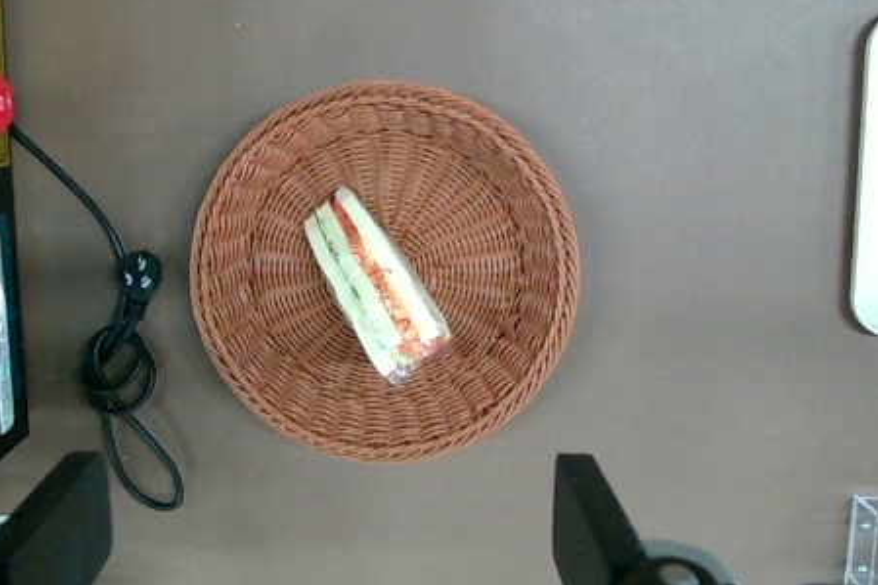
Query: Hey, how wide's the round reddish-brown basket at (517,202)? Use centimeters.
Result: 29.2 cm
Query: I'm wondering how far the sandwich at (376,288) is from the round reddish-brown basket at (517,202). Use centimeters.
Result: 13.8 cm
Query: What's the camera depth reading for the sandwich at (376,288)? Use centimeters.
Result: 52.6 cm
